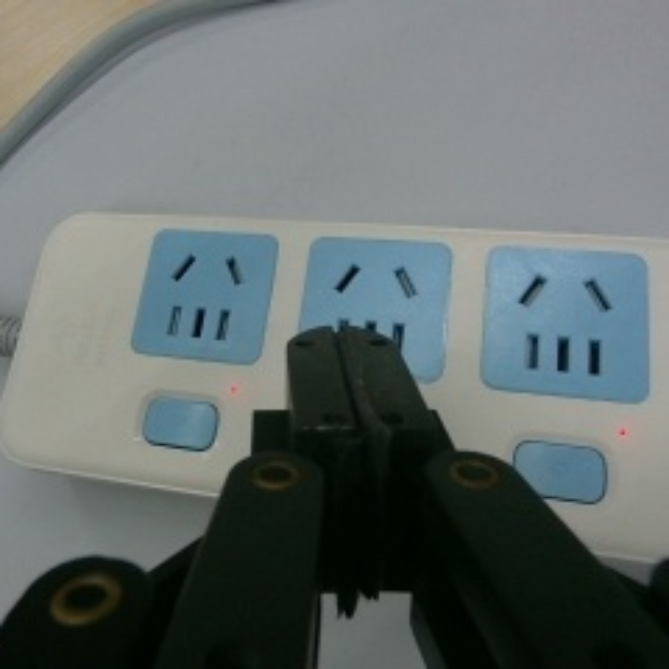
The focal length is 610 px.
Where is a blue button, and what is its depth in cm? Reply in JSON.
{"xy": [564, 466], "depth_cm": 12.4}
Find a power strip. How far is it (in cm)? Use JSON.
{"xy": [556, 327], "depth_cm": 13.2}
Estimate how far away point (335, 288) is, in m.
0.144
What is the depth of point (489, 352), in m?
0.133
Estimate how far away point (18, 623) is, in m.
0.053
